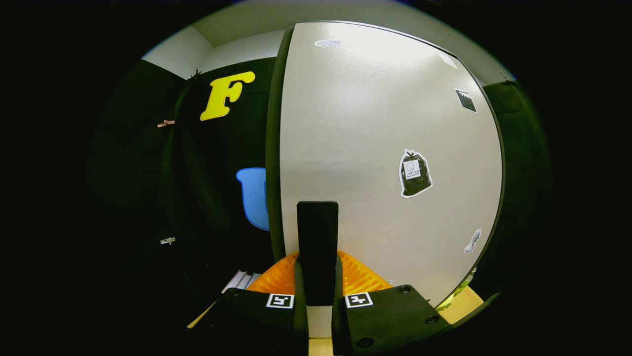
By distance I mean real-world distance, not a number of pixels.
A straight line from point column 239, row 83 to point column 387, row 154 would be 78.7 cm long.
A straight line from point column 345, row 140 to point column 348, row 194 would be 5.3 cm long.
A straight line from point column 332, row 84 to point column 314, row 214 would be 13.5 cm long.
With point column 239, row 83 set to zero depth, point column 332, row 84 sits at -41.4 cm.
